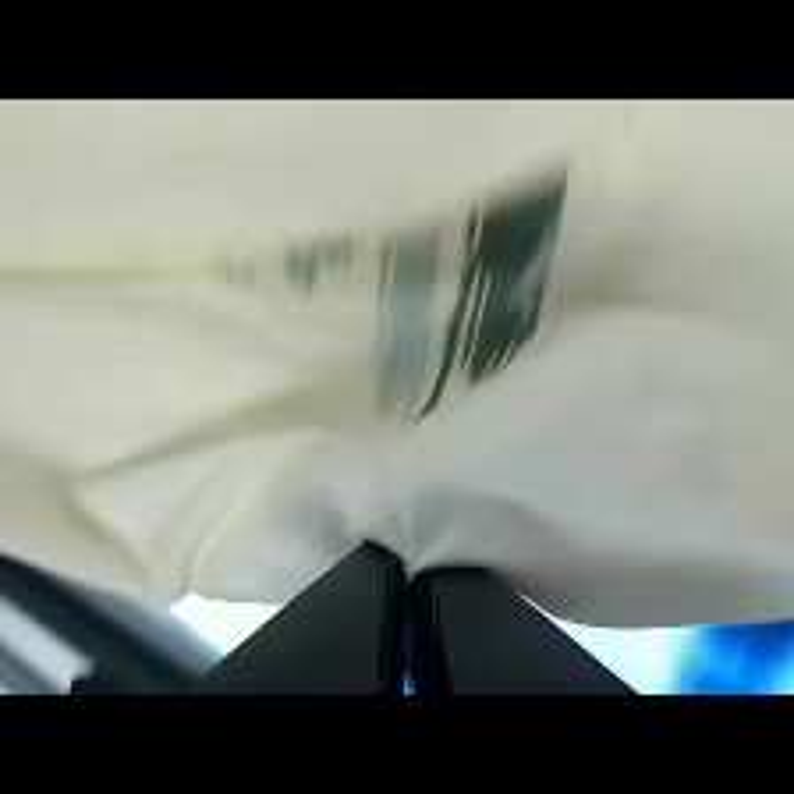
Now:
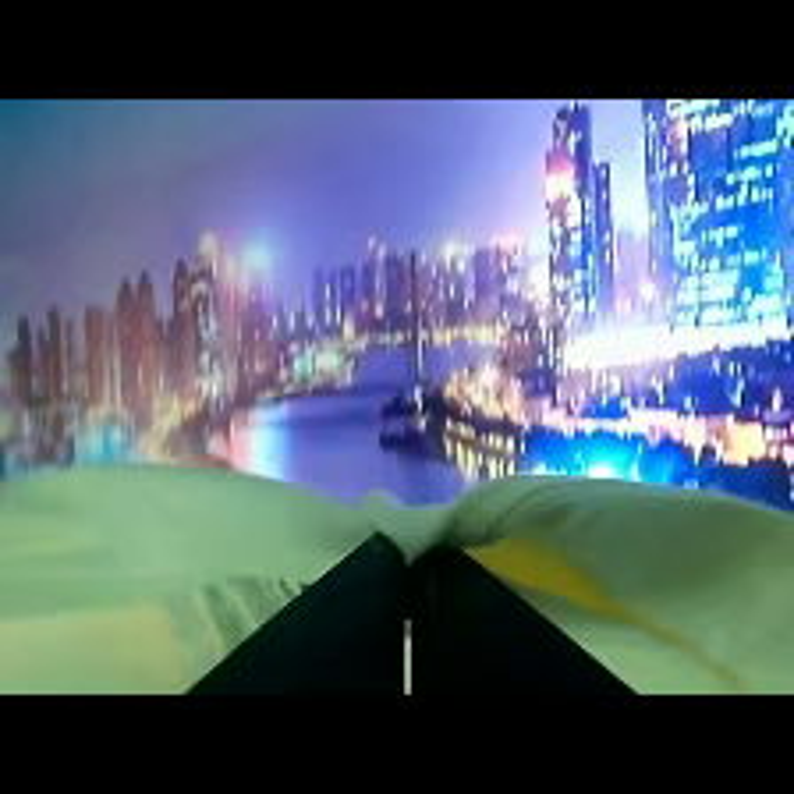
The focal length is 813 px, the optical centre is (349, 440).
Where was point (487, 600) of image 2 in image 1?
on the gripper
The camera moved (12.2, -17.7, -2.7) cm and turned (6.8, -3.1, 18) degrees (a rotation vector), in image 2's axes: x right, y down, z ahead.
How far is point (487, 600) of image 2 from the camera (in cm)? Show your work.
Same point in image 1: it moves with the camera, so can't triangulate
Depth: about 13.2 cm
